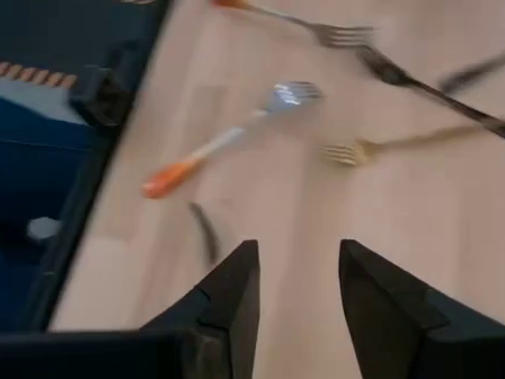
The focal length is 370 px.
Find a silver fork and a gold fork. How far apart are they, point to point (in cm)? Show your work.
Silver fork: at (293, 94), depth ≈ 35.1 cm
Gold fork: at (353, 153), depth ≈ 34.5 cm
Gap in the image plane ≈ 8.1 cm
Depth gap = 35.1 - 34.5 = 0.6 cm
Straight-line distance = √(gap in the image plane² + depth gap²) = √(8.1² + 0.6²) = 8.1 cm
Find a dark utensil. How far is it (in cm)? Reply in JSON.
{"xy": [383, 68], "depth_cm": 37.8}
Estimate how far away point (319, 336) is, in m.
0.294
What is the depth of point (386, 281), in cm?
7.7
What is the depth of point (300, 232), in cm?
32.6
